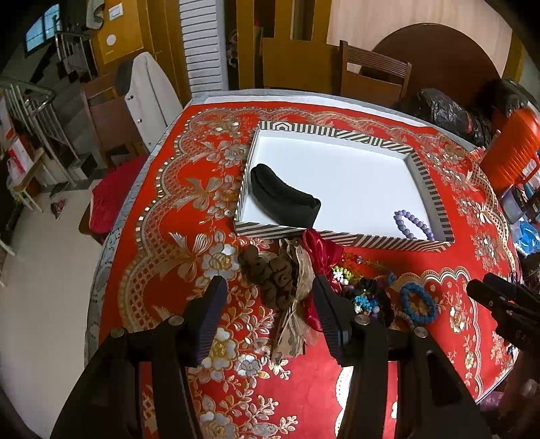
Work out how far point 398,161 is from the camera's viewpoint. around 35.7 cm
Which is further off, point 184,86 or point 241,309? point 184,86
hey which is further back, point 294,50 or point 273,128 point 294,50
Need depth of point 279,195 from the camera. around 24.2 cm
